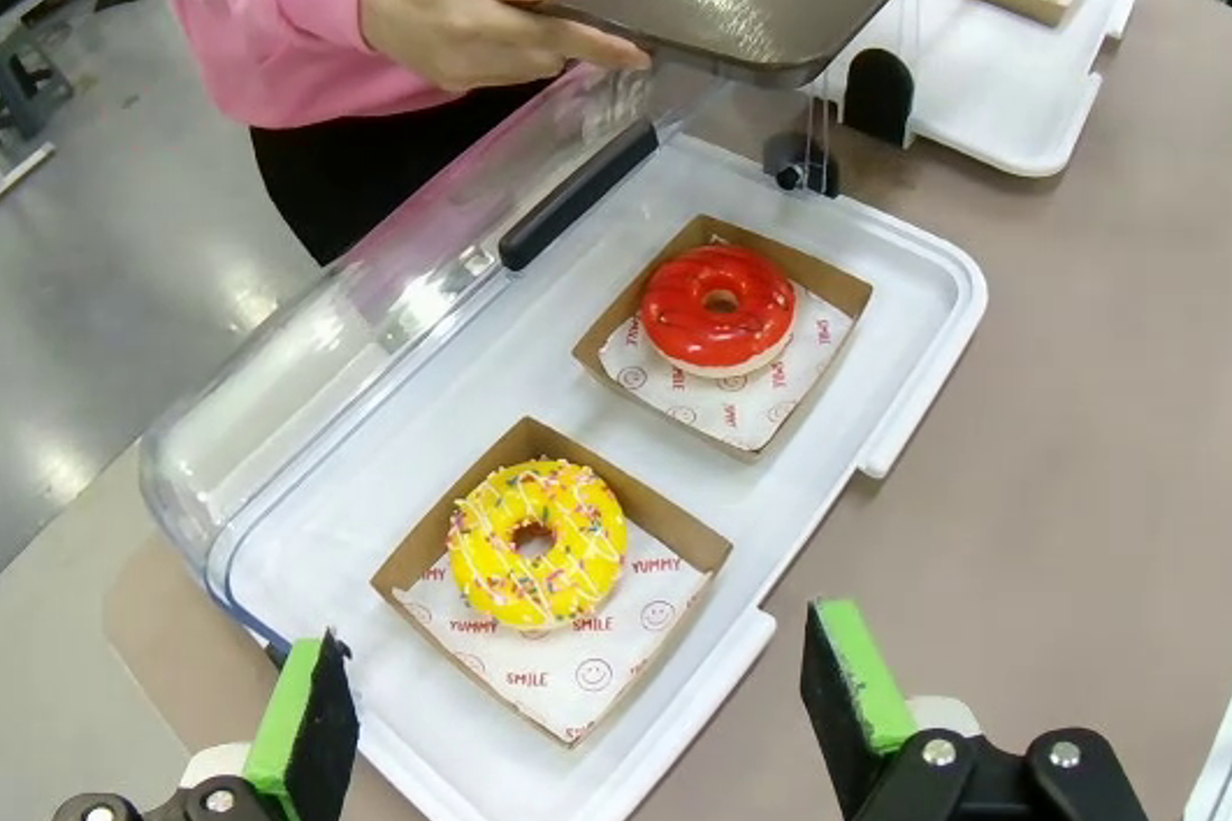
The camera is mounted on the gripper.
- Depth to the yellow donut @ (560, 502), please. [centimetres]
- About 43.3 cm.
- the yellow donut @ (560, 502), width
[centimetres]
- About 9.1 cm.
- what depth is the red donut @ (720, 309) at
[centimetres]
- About 50.2 cm.
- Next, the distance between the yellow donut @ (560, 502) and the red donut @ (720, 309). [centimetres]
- About 16.0 cm.
